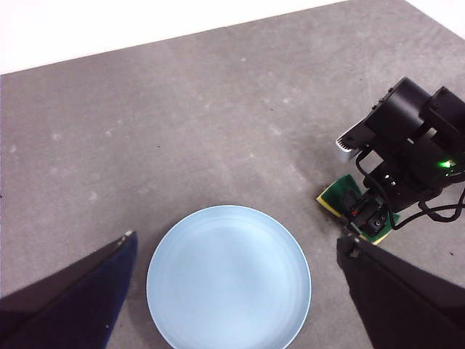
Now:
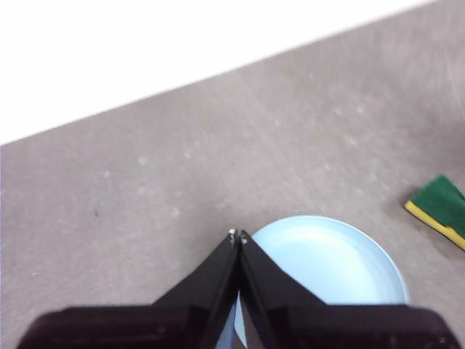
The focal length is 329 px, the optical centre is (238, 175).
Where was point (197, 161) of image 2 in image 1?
[120, 141]
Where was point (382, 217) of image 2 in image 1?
[297, 207]
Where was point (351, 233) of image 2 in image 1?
[268, 222]
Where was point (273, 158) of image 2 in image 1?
[201, 143]
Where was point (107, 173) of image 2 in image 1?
[13, 148]
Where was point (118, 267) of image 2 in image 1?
[26, 255]
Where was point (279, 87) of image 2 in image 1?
[211, 68]
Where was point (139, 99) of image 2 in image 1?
[54, 63]
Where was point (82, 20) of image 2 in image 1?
out of view
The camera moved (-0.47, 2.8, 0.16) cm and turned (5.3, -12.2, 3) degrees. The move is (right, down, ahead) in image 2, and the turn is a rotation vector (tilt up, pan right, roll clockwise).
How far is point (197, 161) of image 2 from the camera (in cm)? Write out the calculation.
In image 1: (120, 141)
Lens distortion: small
Corrected for the turn = (120, 141) rotated by (-5.3, 12.2, -3) degrees = (194, 177)
Disparity in y = 177 − 161 = 16 px
Pixels from centre = 177 − 175 = 2 px
Depth = (focal length × move down − pixels from centre × move ahead) / disparity = (329 × 2.8 − 2 × 0.16) / 16 = (921.2 − 0.32) / 16 = 920.88 / 16 = 57.6 cm
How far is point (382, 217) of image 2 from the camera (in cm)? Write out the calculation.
In image 1: (297, 207)
Lens distortion: small
Corrected for the turn = (297, 207) rotated by (-5.3, 12.2, -3) degrees = (377, 236)
Disparity in y = 236 − 217 = 19 px
Pixels from centre = 236 − 175 = 61 px
Depth = (focal length × move down − pixels from centre × move ahead) / disparity = (329 × 2.8 − 61 × 0.16) / 19 = (921.2 − 9.76) / 19 = 911.44 / 19 = 48.0 cm
